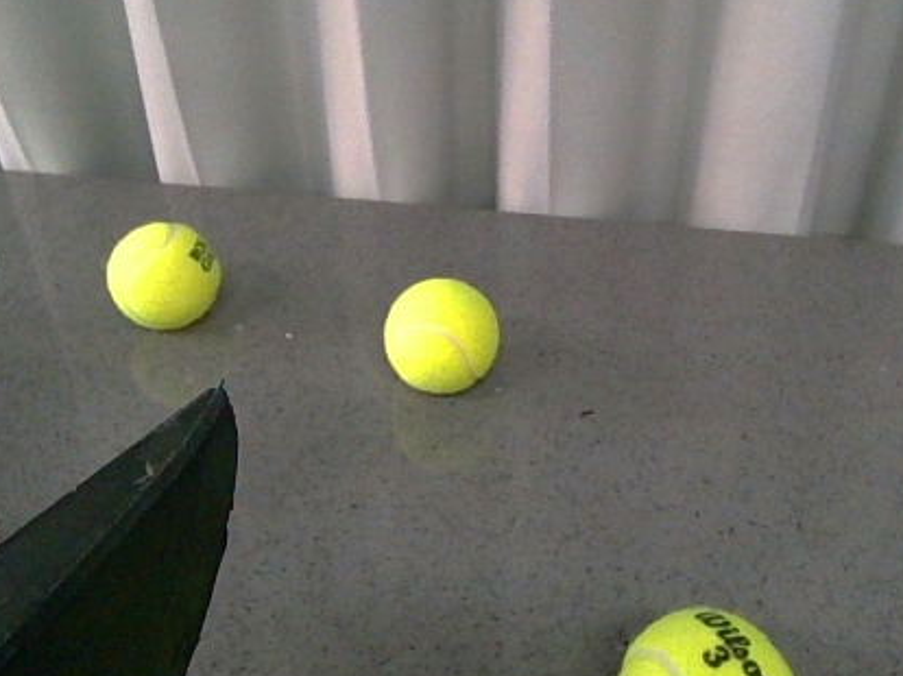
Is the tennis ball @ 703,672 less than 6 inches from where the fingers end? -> No
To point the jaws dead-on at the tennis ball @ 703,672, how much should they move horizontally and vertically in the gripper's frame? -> 2.3 inches to the right; 8.6 inches down
